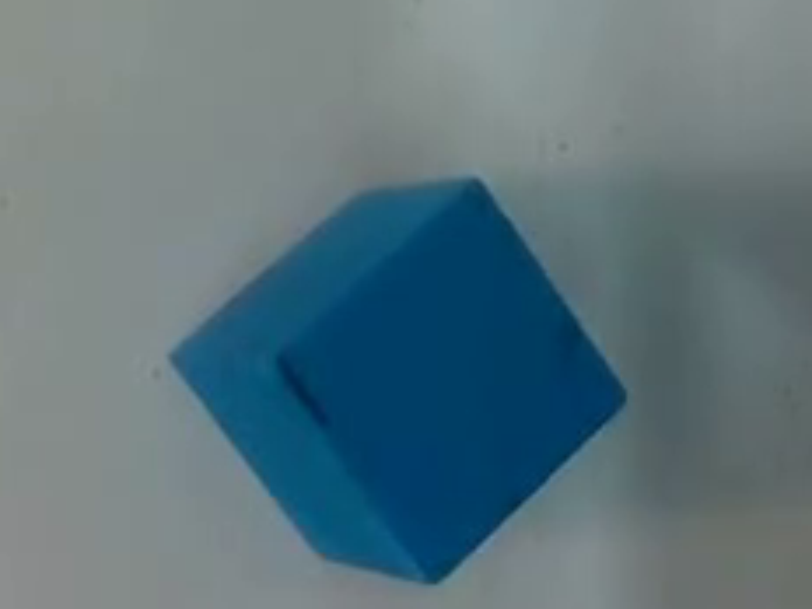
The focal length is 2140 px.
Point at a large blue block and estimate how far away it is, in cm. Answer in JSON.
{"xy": [400, 376], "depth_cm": 35.2}
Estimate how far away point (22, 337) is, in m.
0.373
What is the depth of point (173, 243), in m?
0.385
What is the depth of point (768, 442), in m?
0.444
